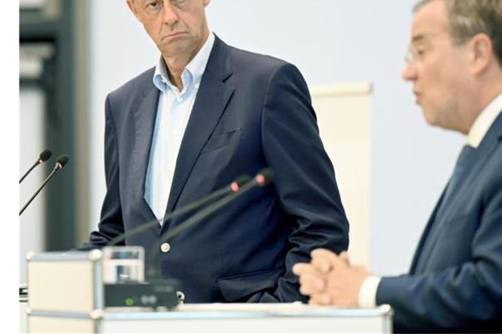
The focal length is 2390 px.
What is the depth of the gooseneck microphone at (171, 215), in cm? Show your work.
Edges: (109, 246), (251, 178)
True size parallel to the image plane ≈ 31.5 cm
Size in pixels = √((251 − 109)² + (246 − 178)²) = 157 px
Distance = focal length × true size ÷ size in pixels = 2390 × 31.5 ÷ 157 = 479.5 cm
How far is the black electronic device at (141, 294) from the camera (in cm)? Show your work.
Edges: (103, 294), (178, 294)
True size parallel to the image plane ≈ 13.9 cm
Size in pixels = 178 − 103 = 75 px
Distance = focal length × true size ÷ size in pixels = 2390 × 13.9 ÷ 75 = 442.9 cm
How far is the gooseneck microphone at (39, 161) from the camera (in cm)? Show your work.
Edges: (18, 181), (52, 152)
True size parallel to the image plane ≈ 10.7 cm
Size in pixels = √((52 − 18)² + (181 − 152)²) = 45 px
Distance = focal length × true size ÷ size in pixels = 2390 × 10.7 ÷ 45 = 568.3 cm
